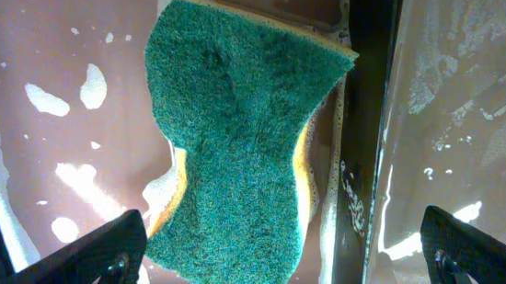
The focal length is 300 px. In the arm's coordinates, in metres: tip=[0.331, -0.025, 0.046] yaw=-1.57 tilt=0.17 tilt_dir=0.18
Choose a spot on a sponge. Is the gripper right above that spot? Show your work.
Sponge: at (243, 138)
Where the gripper would land: (284, 194)
Error right in the image ≈ -0.015 m
Error up in the image ≈ 0.022 m
Image right, in the arm's axes = (cos(yaw), sin(yaw)) = (cos(-1.57), sin(-1.57)) = (0.001, -1.000)
Image up, in the arm's axes = (-sin(yaw), cos(yaw)) = (1.000, 0.001)
Move = error right · image right + error up · image up = -0.015 · (0.001, -1.000) + 0.022 · (1.000, 0.001) = (0.022, 0.015) m
Goal = tip + move = (0.331, -0.025) + (0.022, 0.015) = (0.353, -0.010) m
Length of the move = √(0.022² + 0.015²) = 0.027 m
Lined up (within 0.02 m)? 0.027 ≥ 0.02, so no
